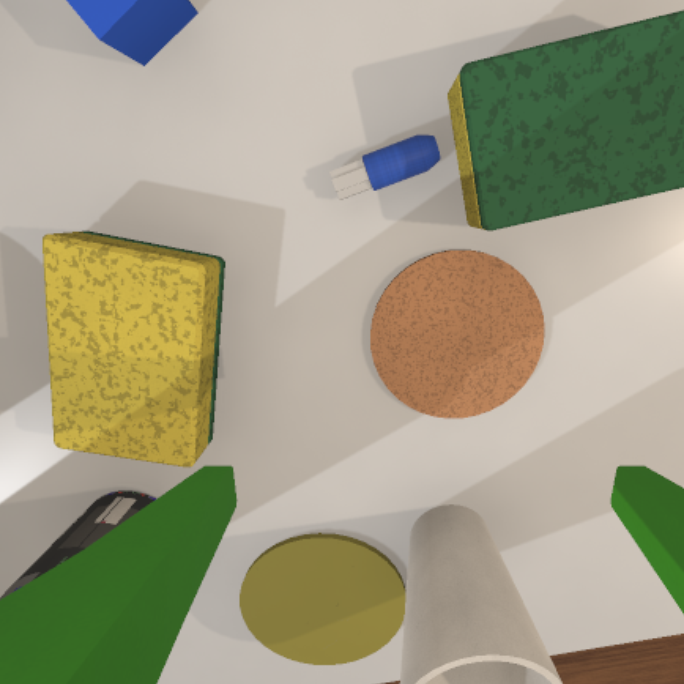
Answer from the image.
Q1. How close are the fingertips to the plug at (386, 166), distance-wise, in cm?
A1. Roughly 13.1 cm.

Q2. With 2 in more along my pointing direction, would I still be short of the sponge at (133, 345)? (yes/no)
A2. Yes.

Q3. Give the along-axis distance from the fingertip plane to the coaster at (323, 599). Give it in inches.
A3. About 4.5 in.

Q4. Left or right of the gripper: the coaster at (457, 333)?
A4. Right, I think.

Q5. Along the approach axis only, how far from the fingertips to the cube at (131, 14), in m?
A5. Estimated 0.087 m.

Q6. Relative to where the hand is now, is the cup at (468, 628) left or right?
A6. Confirmed: right.

